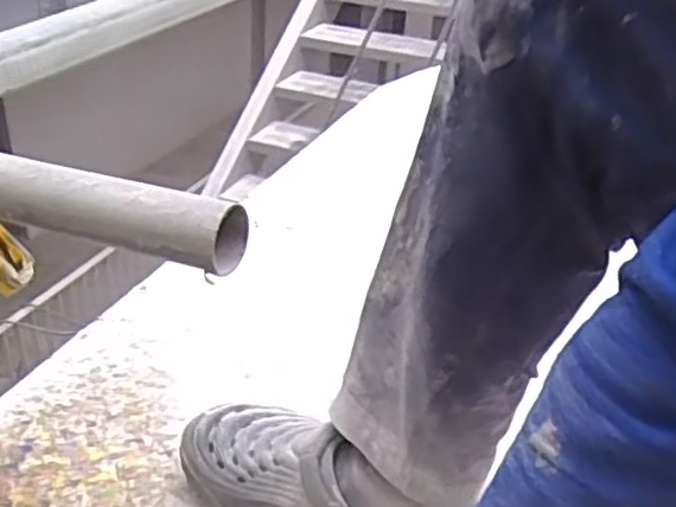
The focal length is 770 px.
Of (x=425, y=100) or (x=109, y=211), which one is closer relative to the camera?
(x=109, y=211)

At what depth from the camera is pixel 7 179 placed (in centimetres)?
52.6

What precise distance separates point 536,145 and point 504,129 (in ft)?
0.08

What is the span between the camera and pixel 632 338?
33.8 cm

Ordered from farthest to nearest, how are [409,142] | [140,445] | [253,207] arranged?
[409,142], [253,207], [140,445]

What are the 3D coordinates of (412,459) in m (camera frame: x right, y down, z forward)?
(0.053, 0.148, 0.557)

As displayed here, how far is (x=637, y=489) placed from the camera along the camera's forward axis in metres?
0.33

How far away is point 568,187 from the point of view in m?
0.44

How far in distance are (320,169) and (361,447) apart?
0.88 meters

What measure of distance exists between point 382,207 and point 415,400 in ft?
3.01

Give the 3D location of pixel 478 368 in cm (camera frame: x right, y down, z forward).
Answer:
(9.2, 7.6, 50.8)

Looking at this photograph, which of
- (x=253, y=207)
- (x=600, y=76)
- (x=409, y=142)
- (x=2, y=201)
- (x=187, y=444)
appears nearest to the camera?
(x=600, y=76)

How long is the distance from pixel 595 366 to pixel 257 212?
2.873ft

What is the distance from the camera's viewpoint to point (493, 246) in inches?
18.49

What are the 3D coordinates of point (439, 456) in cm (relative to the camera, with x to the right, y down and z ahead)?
(7.2, 14.5, 55.1)

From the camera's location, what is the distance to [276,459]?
2.128 feet

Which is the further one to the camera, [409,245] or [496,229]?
[409,245]

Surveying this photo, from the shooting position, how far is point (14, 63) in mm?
637

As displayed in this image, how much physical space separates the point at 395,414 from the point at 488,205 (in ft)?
0.62

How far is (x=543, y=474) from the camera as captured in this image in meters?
0.35

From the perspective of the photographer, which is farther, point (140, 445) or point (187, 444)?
point (140, 445)

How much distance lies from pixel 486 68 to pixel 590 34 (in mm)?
70

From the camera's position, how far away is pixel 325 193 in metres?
1.39
